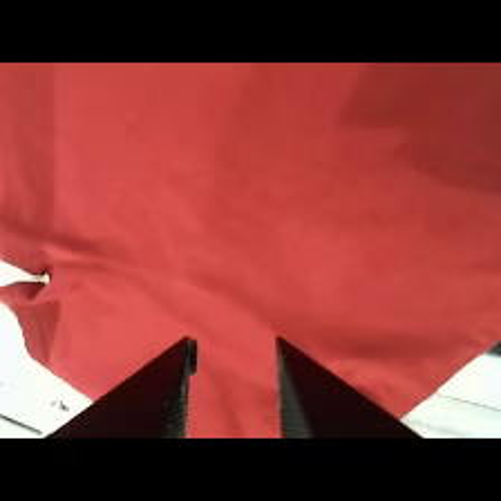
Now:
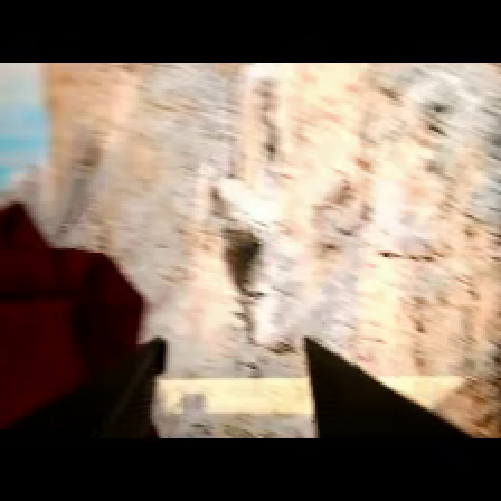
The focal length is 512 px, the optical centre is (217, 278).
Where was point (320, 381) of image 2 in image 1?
on the gripper
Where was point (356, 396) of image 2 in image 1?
on the gripper
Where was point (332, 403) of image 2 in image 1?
on the gripper
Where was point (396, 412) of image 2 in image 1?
on the gripper
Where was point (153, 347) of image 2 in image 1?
on the gripper
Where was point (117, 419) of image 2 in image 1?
on the gripper
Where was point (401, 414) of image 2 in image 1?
on the gripper
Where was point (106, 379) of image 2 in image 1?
on the gripper
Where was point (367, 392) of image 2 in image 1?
on the gripper
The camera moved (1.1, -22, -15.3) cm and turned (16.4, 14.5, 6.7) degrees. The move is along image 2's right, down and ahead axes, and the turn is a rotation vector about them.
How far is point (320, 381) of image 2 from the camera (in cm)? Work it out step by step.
In image 1: it moves with the camera, so can't triangulate
Depth ≈ 14.5 cm
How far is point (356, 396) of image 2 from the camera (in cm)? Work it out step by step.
In image 1: it moves with the camera, so can't triangulate
Depth ≈ 12.1 cm
